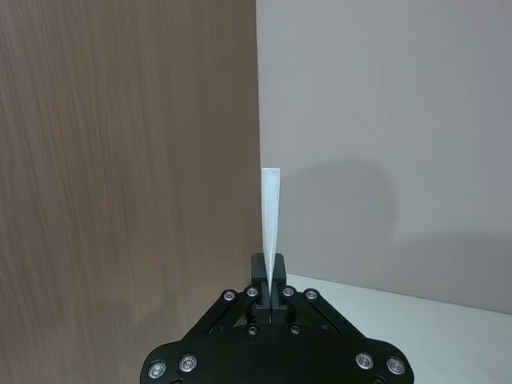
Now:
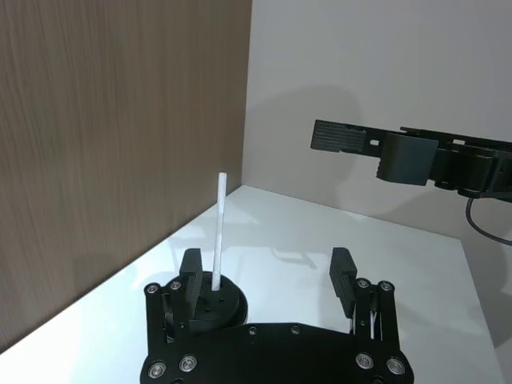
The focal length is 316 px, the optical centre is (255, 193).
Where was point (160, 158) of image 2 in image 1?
[180, 277]
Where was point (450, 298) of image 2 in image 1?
out of view
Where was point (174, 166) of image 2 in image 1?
[196, 279]
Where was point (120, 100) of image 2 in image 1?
[133, 231]
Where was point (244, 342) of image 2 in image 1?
on the gripper
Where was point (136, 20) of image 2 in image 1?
[146, 140]
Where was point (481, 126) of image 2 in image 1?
out of view
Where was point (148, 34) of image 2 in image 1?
[160, 150]
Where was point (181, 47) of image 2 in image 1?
[194, 152]
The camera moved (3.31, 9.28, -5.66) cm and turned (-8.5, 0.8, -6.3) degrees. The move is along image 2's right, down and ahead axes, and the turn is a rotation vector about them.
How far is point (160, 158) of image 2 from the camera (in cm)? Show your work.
Match in image 1: (180, 277)
Lens distortion: small
With the camera's turn undone = (180, 277) rotated by (8.5, -0.8, 6.3) degrees = (171, 220)
Parallax in y = 220 - 158 = 62 px
Pixels from centre = 220 - 193 = 27 px
Depth = (focal length · move down - pixels from centre · move ahead) / parallax = (316 · 9.28 - 27 · (-5.66)) / 62 = (2932.48 - (-152.82)) / 62 = 3085.3 / 62 = 49.8 cm
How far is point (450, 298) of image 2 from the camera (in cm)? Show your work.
Match in image 1: out of view, so can't triangulate
Estimated depth ≈ 49.6 cm
